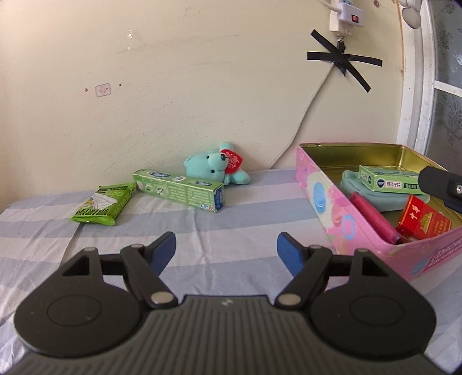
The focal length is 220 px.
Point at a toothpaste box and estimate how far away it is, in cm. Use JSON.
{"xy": [204, 194], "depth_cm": 32.7}
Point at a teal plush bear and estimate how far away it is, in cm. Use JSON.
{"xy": [220, 164], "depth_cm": 37.6}
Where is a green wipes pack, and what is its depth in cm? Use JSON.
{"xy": [101, 208], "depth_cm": 31.7}
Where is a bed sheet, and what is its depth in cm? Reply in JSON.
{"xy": [225, 250], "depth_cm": 25.8}
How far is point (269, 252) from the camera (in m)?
0.25
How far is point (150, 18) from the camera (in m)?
0.29
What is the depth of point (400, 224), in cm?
20.7
